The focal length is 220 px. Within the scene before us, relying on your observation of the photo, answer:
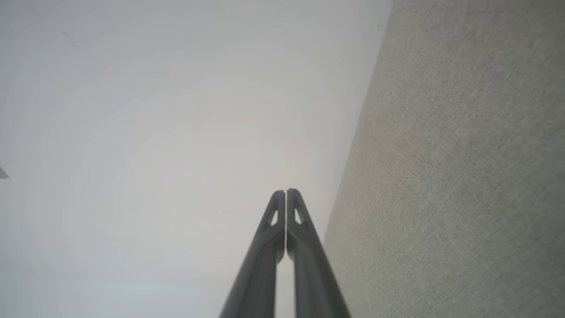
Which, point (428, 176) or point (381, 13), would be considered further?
point (381, 13)

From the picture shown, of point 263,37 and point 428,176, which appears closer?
point 428,176

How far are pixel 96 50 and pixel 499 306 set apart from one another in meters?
0.755

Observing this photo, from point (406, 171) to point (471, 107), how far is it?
0.090 meters

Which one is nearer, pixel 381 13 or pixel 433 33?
pixel 433 33

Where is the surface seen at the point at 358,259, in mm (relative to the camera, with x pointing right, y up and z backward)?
(120, -160, -343)

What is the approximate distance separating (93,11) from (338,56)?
56.0 centimetres

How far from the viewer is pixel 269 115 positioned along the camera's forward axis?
58.9 centimetres

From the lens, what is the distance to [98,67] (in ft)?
1.642

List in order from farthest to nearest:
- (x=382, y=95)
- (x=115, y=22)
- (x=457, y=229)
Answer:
(x=115, y=22) → (x=382, y=95) → (x=457, y=229)

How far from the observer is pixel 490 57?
0.466ft

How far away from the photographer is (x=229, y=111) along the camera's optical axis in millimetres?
566

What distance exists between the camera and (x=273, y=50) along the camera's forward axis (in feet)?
1.723

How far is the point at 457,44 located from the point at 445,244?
6.39 inches

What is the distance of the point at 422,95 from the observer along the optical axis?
0.700 ft

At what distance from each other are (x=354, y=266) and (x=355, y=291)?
36 mm

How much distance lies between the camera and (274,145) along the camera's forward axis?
0.627 metres

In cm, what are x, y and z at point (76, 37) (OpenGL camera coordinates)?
(-46.9, 27.3, -47.0)

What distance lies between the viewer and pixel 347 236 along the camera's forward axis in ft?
1.319

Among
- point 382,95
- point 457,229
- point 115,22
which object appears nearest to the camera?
point 457,229

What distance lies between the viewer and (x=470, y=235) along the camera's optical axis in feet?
0.497

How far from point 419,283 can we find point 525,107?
0.166 m

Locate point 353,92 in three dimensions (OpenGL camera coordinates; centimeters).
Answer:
(18.9, 17.3, -58.1)
